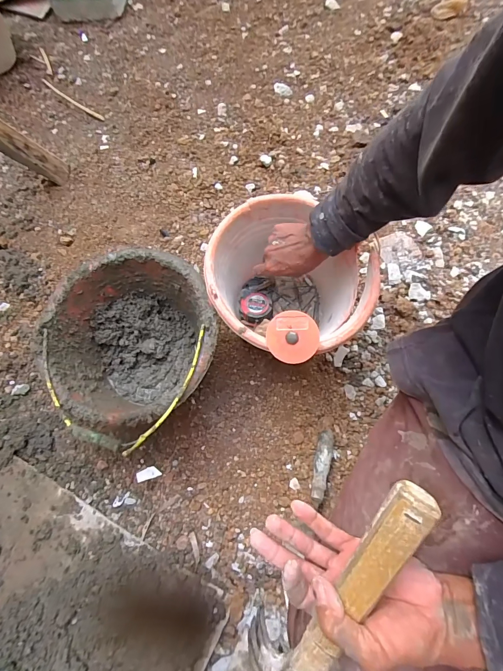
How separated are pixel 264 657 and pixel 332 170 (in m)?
0.909

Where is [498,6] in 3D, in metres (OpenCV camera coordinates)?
(0.728, -0.968, 0.996)

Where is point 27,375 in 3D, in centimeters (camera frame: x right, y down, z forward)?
(-46.4, 8.3, 70.1)

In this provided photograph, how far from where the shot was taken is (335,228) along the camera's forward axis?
507 millimetres

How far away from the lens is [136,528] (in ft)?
2.001

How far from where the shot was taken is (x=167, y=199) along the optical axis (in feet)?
2.686

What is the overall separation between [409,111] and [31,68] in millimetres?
1153

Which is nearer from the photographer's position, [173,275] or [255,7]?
[173,275]

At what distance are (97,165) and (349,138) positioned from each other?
0.652 metres

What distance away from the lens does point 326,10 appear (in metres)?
1.033

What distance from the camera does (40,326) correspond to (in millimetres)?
526

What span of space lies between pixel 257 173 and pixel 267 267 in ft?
1.219

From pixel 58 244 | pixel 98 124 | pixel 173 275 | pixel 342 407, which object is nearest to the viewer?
pixel 173 275

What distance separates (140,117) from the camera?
0.920m

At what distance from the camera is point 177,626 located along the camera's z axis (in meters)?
0.565

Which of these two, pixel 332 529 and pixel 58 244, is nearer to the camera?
pixel 332 529

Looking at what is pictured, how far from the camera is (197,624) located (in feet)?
1.862

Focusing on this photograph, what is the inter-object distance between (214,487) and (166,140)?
854 millimetres

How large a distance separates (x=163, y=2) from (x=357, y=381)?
130.0 cm

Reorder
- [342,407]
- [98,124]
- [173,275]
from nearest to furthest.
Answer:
1. [173,275]
2. [342,407]
3. [98,124]

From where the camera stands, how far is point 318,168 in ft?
2.780

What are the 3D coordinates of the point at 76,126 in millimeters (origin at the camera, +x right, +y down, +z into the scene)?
(-475, -566, 916)

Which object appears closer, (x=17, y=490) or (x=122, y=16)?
(x=17, y=490)
